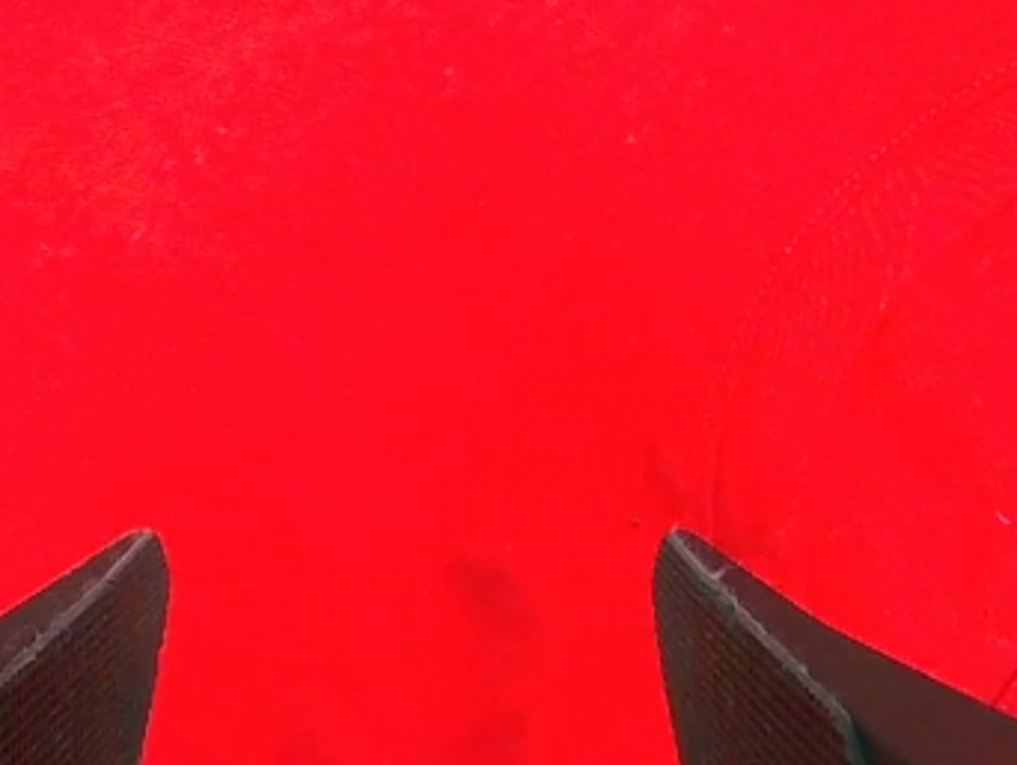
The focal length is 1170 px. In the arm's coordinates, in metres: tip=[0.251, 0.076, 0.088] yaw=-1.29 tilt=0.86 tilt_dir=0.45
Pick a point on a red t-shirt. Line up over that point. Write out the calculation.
Red t-shirt: at (399, 144)
Going straight down, the gripper lands at: (489, 499)
Offset right in the picture ≈ -0.018 m
Offset up in the picture ≈ 0.069 m
Picture right, in the arm's axes = (cos(yaw), sin(yaw)) = (cos(-1.29), sin(-1.29)) = (0.277, -0.961)
Picture up, in the arm's axes = (-sin(yaw), cos(yaw)) = (0.961, 0.277)
Move = offset right × picture right + offset up × picture up = -0.018 × (0.277, -0.961) + 0.069 × (0.961, 0.277) = (0.061, 0.036) m
New position = tip + move = (0.251, 0.076) + (0.061, 0.036) = (0.312, 0.112) m
Distance to move = √(0.061² + 0.036²) = 0.071 m
Lined up already (within 0.02 m)? 0.071 ≥ 0.02, so no
